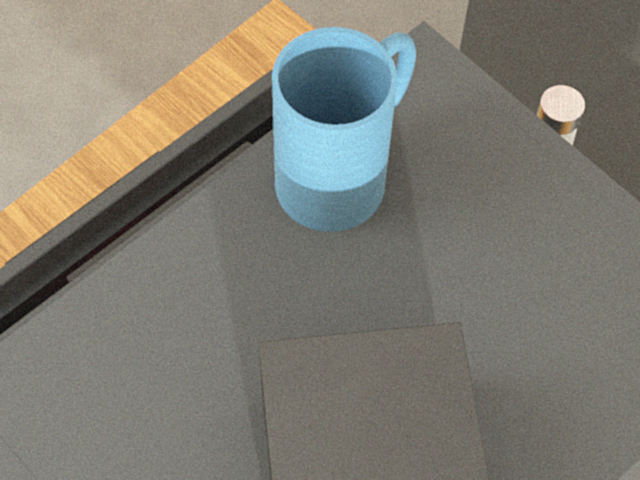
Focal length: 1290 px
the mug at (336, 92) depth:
73.3 cm
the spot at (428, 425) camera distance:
61.7 cm
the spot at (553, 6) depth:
149.9 cm
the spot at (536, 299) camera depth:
73.0 cm
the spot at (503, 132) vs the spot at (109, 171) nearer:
The spot at (503, 132)
